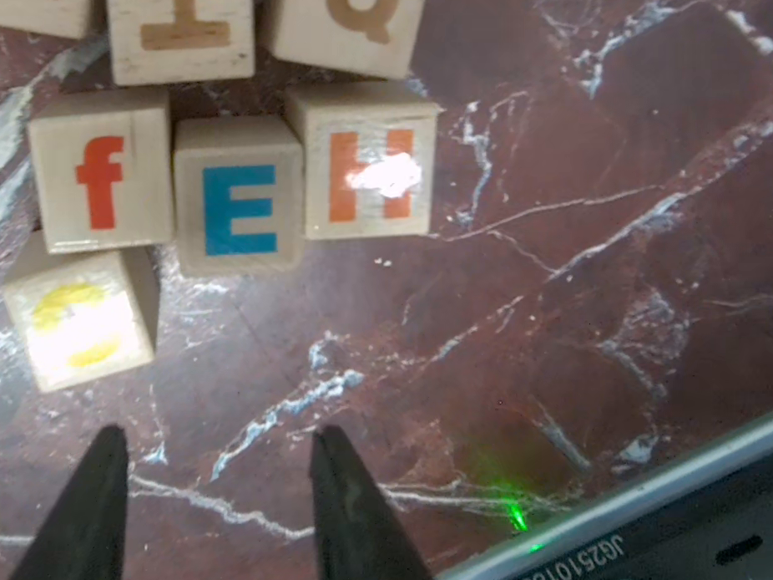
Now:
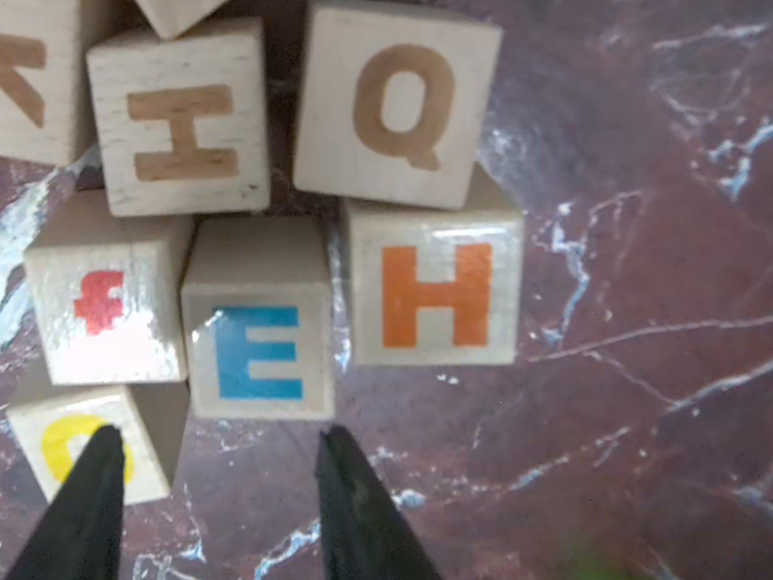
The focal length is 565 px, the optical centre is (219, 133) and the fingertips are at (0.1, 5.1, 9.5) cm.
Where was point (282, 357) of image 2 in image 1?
[259, 213]
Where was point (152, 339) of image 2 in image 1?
[147, 203]
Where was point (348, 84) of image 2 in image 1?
out of view
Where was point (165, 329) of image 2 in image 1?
[159, 194]
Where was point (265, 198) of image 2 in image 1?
[250, 66]
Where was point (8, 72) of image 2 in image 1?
out of view
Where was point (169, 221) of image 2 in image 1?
[167, 91]
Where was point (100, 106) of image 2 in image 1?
out of view
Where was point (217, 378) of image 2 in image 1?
[204, 236]
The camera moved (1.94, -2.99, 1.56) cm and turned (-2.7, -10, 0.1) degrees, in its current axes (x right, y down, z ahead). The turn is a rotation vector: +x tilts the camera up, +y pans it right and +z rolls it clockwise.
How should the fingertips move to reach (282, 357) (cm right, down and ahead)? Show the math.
Same point in image 1: (259, 213)
Lens distortion: small
With the camera's turn undone = (259, 213) rotated by (2.7, 10, -0.1) degrees = (360, 188)
Shift in y = 188 − 357 = -169 px
Pixels from centre = 188 − 133 = 55 px
Depth = (focal length × move down − pixels from centre × move ahead) ÷ shift = (565 × (-2.99) − 55 × 1.56) ÷ (-169) = (-1689.35 − 85.8) ÷ (-169) = -1775.15 ÷ (-169) = 10.5 cm
Right of the camera ≈ 1.2 cm
Down from the camera ≈ 3.9 cm
Offset = (right, down, depth) − fingertips = (1.2, 3.9, 10.5) − (0.1, 5.1, 9.5) = (1.1, -1.2, 1.0) cm
Between the fingers? maybe
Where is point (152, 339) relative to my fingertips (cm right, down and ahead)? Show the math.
Same point in image 1: (147, 203)
Lens distortion: small
With the camera's turn undone = (147, 203) rotated by (2.7, 10, -0.1) degrees = (246, 176)
Shift in y = 176 − 339 = -163 px
Pixels from centre = 176 − 133 = 43 px
Depth = (focal length × move down − pixels from centre × move ahead) ÷ shift = (565 × (-2.99) − 43 × 1.56) ÷ (-163) = (-1689.35 − 67.08) ÷ (-163) = -1756.43 ÷ (-163) = 10.8 cm
Right of the camera ≈ -1.3 cm
Down from the camera ≈ 3.7 cm
Offset = (right, down, depth) − fingertips = (-1.3, 3.7, 10.8) − (0.1, 5.1, 9.5) = (-1.4, -1.4, 1.3) cm
Between the fingers? no
